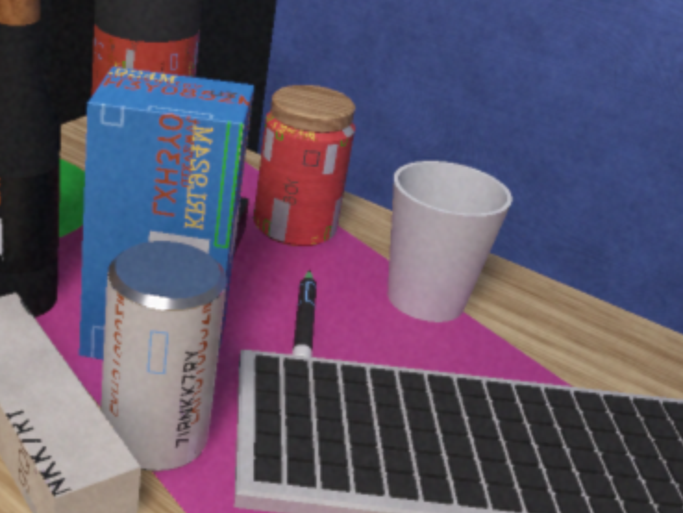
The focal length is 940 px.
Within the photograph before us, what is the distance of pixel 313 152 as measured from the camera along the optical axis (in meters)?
0.743

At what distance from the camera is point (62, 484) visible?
1.564 feet

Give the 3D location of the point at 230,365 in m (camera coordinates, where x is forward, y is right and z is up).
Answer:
(0.646, -0.076, -0.074)

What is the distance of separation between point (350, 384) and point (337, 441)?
0.179ft

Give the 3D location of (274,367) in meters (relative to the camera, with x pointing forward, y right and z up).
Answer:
(0.626, -0.044, -0.073)

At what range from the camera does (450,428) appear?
608 mm

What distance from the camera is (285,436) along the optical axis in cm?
57.7

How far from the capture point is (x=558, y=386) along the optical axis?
0.670m

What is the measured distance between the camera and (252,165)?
2.992 feet

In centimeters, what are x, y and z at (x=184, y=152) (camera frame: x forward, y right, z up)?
(54.4, -9.2, 6.0)

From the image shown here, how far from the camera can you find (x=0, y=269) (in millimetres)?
619

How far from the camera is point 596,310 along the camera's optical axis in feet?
2.590

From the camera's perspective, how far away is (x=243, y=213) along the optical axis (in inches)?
30.31
